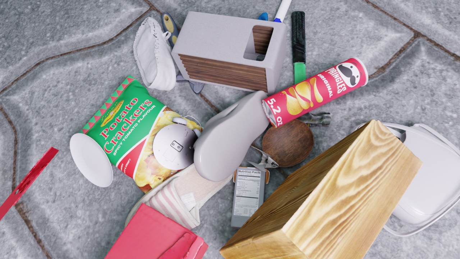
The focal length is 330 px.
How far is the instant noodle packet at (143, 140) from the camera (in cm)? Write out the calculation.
Endpoints: (168, 107), (96, 185)
Physical size ≈ 24.0 cm
Apparent size = sqrt((168 - 96)^2 + (185 - 107)^2) = 106 px
Depth = focal length * physical size / apparent size = 330 * 24.0 / 106 = 74.7 cm
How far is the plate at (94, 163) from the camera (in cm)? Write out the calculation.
Endpoints: (74, 134), (108, 186)
Physical size ≈ 13.8 cm
Apparent size = sqrt((108 - 74)^2 + (186 - 134)^2) = 62 px
Depth = focal length * physical size / apparent size = 330 * 13.8 / 62 = 73.5 cm
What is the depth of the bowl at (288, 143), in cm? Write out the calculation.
Endpoints: (261, 143), (314, 143)
Physical size ≈ 11.5 cm
Apparent size = 314 - 261 = 53 px
Depth = focal length * physical size / apparent size = 330 * 11.5 / 53 = 71.6 cm
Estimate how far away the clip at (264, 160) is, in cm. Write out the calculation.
Endpoints: (250, 147), (277, 163)
Physical size ≈ 6.6 cm
Apparent size = sqrt((277 - 250)^2 + (163 - 147)^2) = 31 px
Depth = focal length * physical size / apparent size = 330 * 6.6 / 31 = 70.3 cm
